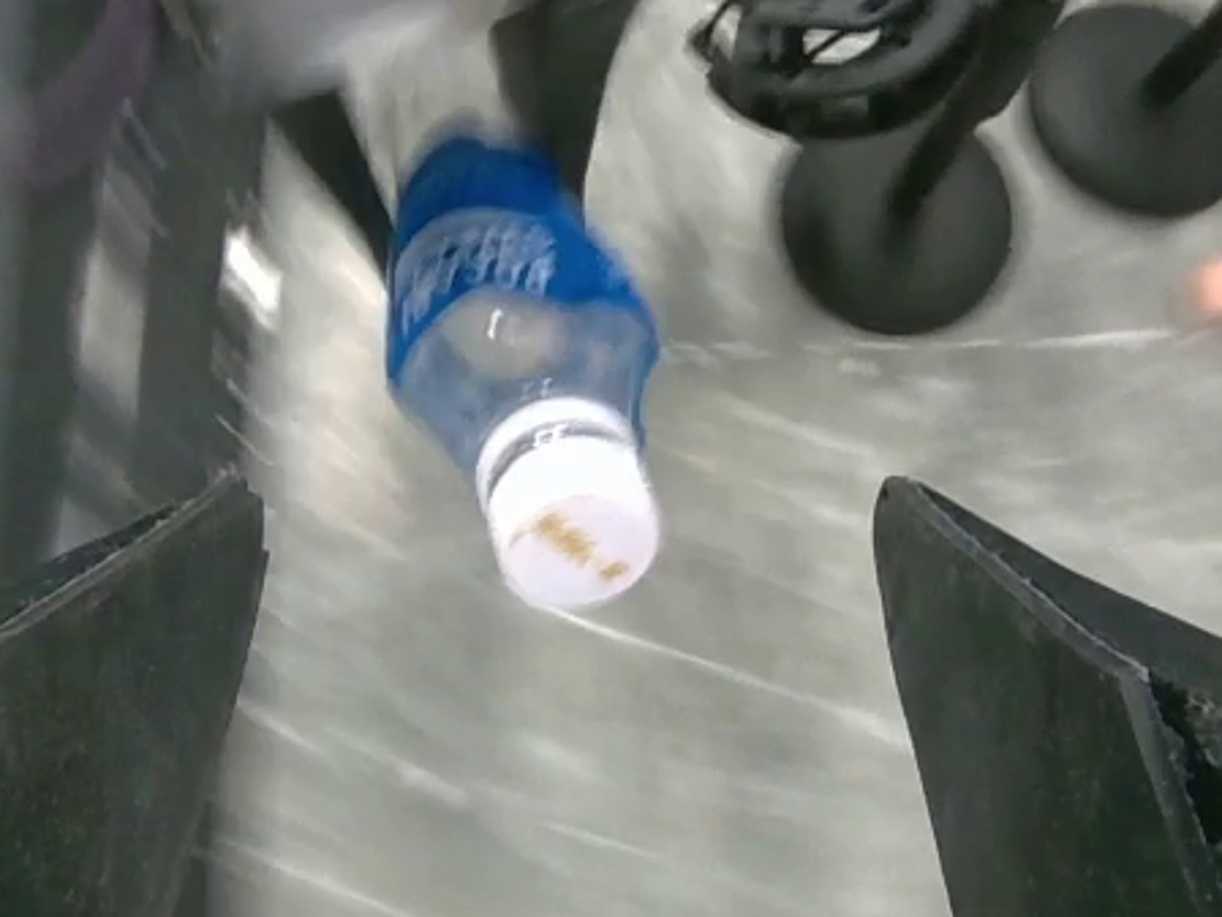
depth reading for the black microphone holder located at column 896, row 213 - 46.0 centimetres
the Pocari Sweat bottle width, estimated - 5.2 centimetres
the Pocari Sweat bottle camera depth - 20.9 centimetres
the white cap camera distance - 18.6 centimetres
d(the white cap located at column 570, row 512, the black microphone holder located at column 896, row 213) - 31.8 centimetres
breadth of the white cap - 2.9 centimetres
